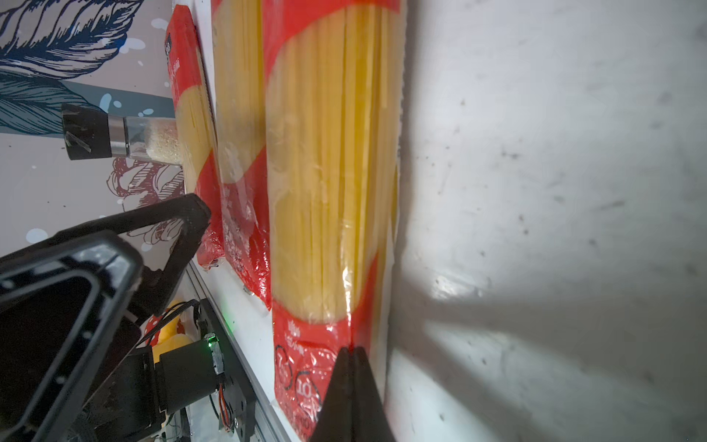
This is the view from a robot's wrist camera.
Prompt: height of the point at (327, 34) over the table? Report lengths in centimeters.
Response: 2.6

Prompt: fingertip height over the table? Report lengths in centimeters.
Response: 2.6

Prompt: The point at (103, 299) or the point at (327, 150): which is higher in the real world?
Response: point at (103, 299)

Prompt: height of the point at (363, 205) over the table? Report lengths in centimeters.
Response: 2.2

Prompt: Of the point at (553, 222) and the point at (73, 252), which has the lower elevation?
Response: point at (553, 222)

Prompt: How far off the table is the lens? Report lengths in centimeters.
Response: 8.3

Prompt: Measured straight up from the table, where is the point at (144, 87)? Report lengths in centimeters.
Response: 2.9

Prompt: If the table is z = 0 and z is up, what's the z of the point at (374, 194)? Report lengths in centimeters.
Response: 1.8

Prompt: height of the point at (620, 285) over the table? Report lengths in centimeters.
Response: 0.0

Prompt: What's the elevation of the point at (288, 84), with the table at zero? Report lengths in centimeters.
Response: 3.0

